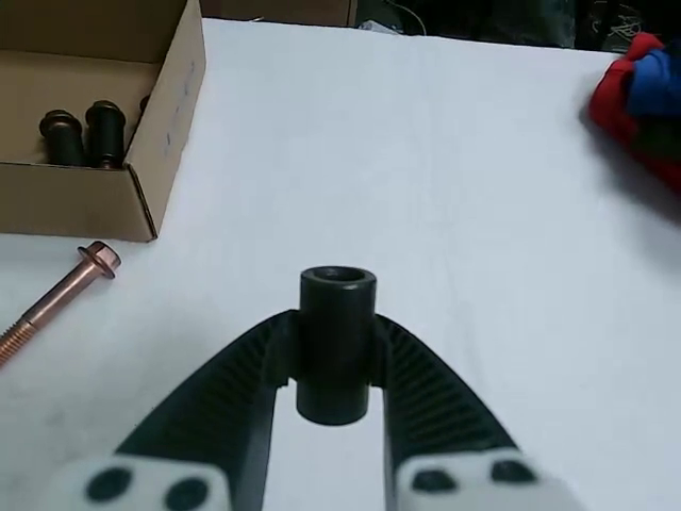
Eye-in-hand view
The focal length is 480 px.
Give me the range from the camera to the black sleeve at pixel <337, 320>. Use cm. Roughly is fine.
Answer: 12 centimetres.
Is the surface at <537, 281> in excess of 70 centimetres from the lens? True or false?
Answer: False.
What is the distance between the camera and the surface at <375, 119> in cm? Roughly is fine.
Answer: 34 centimetres.
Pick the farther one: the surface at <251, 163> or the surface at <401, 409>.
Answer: The surface at <251, 163>.
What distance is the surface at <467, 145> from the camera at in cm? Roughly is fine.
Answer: 34 centimetres.
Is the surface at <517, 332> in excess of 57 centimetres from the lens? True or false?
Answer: False.
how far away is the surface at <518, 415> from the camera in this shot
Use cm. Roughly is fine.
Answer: 22 centimetres.
